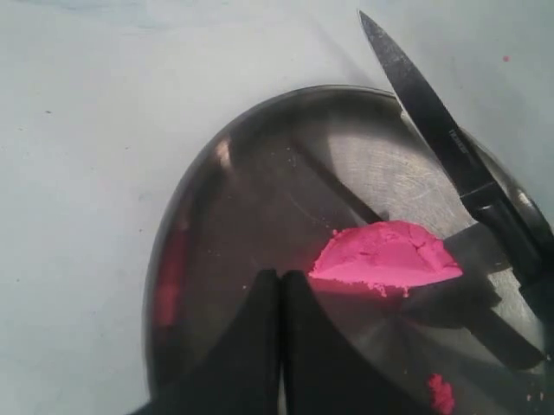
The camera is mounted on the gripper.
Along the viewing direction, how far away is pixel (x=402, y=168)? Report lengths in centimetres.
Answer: The camera is 26.6 cm from pixel (x=402, y=168).
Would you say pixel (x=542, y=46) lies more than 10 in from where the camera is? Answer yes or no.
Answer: Yes
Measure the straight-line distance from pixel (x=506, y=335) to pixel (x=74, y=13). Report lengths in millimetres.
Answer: Looks like 297 mm.
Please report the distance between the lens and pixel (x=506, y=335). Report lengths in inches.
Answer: That's 9.7 in.
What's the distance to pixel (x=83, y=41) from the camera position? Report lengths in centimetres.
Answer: 21.9 cm.
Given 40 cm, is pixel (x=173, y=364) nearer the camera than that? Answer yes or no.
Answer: Yes
